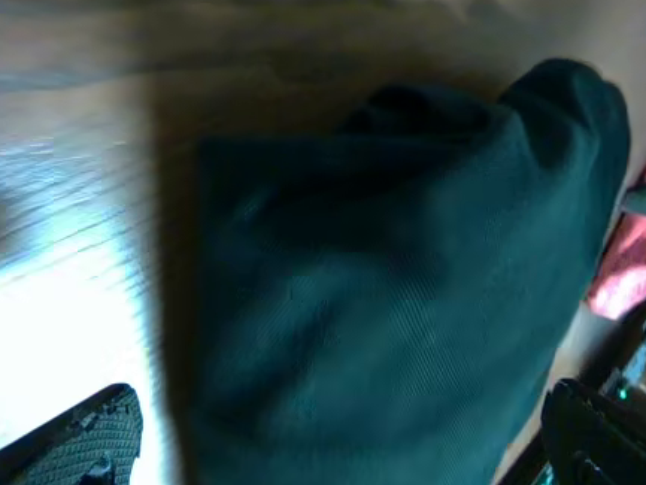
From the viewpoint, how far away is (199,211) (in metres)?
0.14

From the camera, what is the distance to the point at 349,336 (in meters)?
0.12

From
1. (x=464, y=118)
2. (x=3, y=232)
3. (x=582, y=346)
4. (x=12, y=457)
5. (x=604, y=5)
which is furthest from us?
(x=582, y=346)

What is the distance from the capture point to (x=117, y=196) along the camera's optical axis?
0.414 ft

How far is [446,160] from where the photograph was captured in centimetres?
12.4

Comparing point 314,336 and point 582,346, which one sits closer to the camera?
point 314,336

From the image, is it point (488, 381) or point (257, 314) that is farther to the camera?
point (488, 381)

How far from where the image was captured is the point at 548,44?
0.794ft

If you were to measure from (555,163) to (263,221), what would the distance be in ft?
0.29

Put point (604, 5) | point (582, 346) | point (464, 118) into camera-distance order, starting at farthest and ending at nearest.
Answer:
1. point (582, 346)
2. point (604, 5)
3. point (464, 118)

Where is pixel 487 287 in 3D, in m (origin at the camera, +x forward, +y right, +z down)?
(0.135, 0.047, 0.013)

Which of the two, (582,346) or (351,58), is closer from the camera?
(351,58)

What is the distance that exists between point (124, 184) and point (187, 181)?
0.056 ft

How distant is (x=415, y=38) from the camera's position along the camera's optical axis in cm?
17.9

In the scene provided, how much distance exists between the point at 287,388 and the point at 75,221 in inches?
2.63

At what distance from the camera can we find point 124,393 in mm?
91

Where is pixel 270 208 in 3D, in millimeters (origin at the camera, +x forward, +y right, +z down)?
(124, -13, -9)

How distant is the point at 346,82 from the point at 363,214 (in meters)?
0.07

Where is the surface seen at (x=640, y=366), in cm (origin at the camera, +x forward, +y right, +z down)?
(48.6, 33.0, 12.9)

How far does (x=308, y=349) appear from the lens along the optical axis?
0.399ft

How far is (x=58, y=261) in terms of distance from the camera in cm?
12.2

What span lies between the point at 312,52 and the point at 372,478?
0.13 meters
